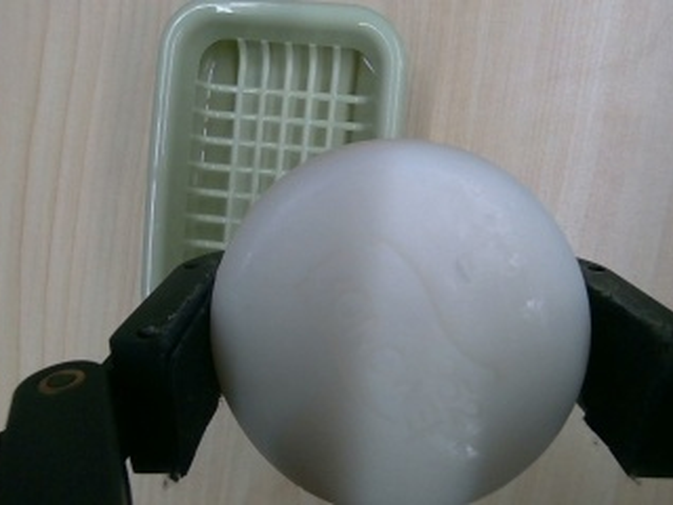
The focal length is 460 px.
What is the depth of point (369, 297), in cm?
6.7
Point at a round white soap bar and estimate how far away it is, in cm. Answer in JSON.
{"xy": [400, 310], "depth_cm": 6.7}
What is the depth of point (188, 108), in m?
0.160
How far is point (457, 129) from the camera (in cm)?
17.9
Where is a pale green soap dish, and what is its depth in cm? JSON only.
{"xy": [280, 85], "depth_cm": 16.5}
